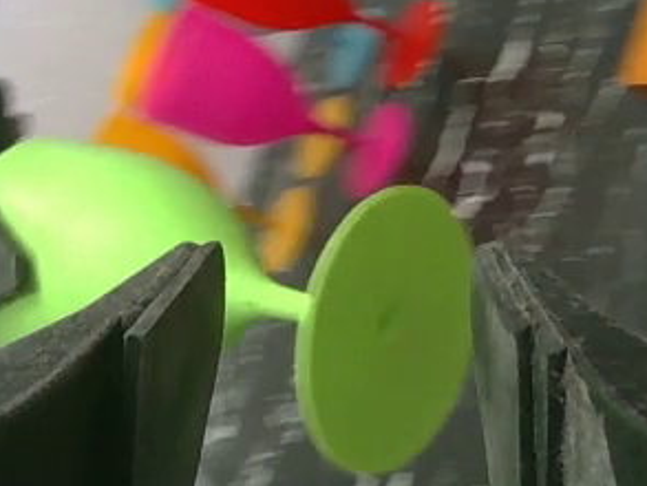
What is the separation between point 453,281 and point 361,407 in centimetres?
4.2

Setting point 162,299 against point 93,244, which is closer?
point 162,299

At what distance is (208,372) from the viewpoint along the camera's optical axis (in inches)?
5.44

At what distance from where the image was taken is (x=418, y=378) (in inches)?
9.00

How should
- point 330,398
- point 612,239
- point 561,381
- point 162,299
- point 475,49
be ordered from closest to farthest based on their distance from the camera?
point 561,381
point 162,299
point 330,398
point 612,239
point 475,49

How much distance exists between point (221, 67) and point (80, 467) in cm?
48.0

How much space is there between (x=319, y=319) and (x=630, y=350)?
0.12 m

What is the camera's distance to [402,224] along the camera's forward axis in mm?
223

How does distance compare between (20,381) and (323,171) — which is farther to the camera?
(323,171)

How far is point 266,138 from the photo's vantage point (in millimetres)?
581

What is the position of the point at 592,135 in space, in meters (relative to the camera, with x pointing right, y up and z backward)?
(0.135, 0.054, -0.425)

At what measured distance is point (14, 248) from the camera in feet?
0.93

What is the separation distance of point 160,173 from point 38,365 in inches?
8.19

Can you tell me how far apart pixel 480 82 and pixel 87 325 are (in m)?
0.46

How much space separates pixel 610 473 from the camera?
6.5 centimetres

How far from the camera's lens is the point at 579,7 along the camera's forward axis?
1.535 ft

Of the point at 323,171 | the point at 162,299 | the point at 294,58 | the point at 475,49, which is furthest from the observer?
the point at 294,58

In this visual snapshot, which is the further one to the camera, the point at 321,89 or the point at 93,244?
the point at 321,89

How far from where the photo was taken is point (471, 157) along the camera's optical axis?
0.52m

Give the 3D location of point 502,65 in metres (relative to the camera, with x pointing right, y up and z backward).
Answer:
(0.110, 0.109, -0.519)

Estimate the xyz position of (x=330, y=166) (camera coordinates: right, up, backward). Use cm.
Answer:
(0.6, 6.1, -68.9)

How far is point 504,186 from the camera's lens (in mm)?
478

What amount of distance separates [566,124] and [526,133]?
0.101ft
